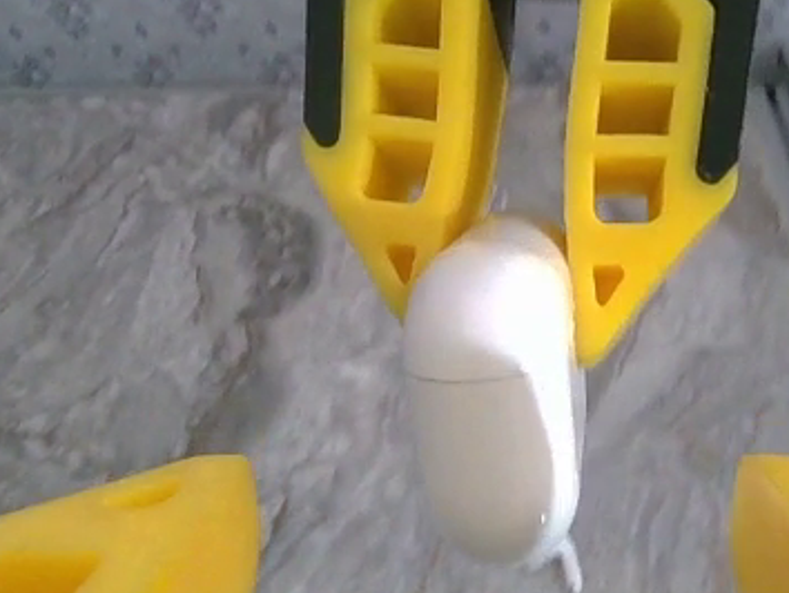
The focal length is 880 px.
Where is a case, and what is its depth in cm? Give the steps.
Position in the image: (493, 389)
Opposite edges: (494, 217), (494, 562)
Apparent size = 562 - 217 = 345 px
Real size ≈ 4.5 cm
Distance = focal length × real size / apparent size = 880 × 4.5 / 345 = 11.5 cm
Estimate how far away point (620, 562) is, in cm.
36.0
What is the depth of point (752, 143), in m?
0.595
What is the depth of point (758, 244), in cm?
51.2
